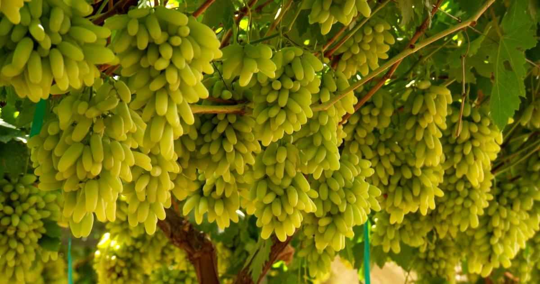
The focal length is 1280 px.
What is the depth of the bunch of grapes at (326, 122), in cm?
192.2
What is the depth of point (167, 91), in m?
1.589
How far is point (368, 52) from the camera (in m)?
2.137
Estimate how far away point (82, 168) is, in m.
1.612
